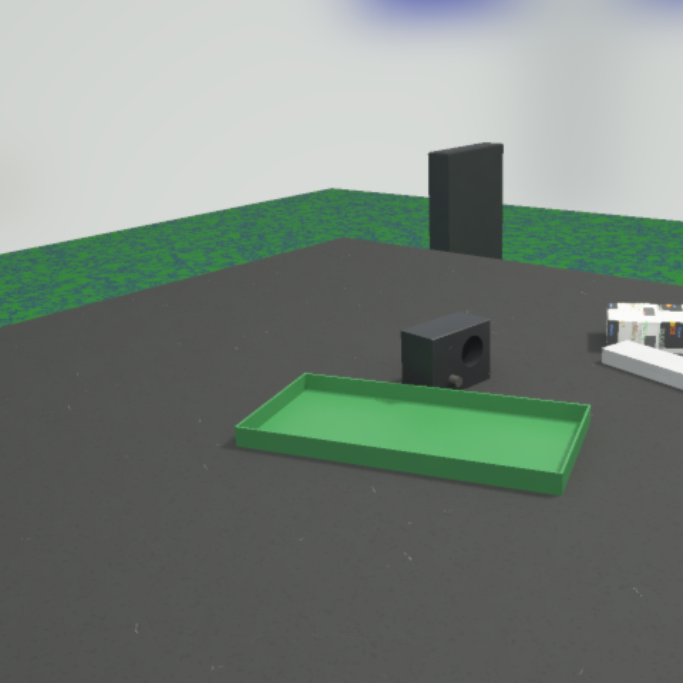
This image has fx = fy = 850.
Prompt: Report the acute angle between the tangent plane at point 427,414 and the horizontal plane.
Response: 0°

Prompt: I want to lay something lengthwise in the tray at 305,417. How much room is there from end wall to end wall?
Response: 22.0 cm

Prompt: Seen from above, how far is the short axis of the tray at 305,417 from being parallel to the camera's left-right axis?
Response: 65°

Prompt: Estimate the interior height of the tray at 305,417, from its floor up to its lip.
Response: 1.3 cm

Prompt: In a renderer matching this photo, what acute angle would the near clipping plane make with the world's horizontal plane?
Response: 72°

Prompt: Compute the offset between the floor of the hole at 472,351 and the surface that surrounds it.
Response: 1.3 cm

